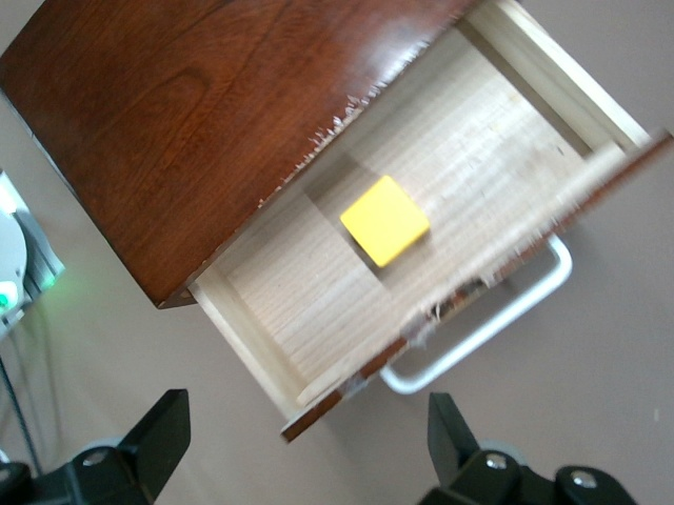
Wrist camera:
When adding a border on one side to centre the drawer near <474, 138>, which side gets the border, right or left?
Right

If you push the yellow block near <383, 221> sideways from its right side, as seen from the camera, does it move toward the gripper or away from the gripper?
Toward the gripper

